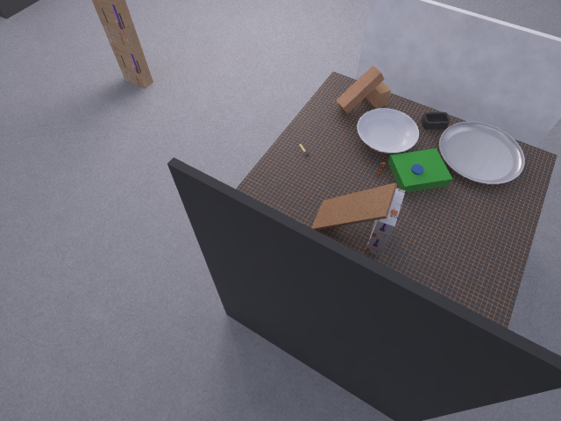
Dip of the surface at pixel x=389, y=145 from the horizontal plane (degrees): 3°
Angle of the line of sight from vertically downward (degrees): 33°
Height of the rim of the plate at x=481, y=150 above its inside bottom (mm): 16 millimetres
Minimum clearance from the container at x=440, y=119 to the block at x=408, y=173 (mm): 107 millimetres
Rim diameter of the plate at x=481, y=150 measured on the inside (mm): 237 millimetres
